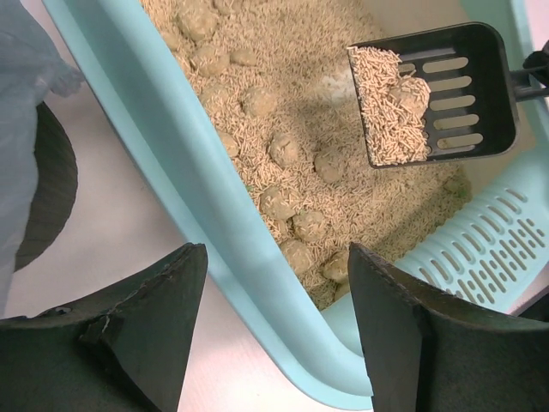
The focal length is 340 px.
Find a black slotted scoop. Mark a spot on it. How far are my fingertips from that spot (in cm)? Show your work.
Where the fingertips would meet: at (275, 250), depth ≈ 14.9 cm
Black slotted scoop: at (472, 115), depth ≈ 25.2 cm
Ahead = object depth - fingertip depth = 25.2 - 14.9 = 10.3 cm
Right of the fingertips ≈ 14.9 cm
Down from the fingertips ≈ -8.9 cm
Straight-line distance = sqrt(ahead^2 + right^2 + down^2) = sqrt(10.3^2 + 14.9^2 + (-8.9)^2) = 20.2 cm
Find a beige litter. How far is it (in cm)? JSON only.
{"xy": [386, 210], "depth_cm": 35.9}
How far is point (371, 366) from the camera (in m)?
0.112
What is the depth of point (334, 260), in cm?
32.7
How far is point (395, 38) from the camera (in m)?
0.248
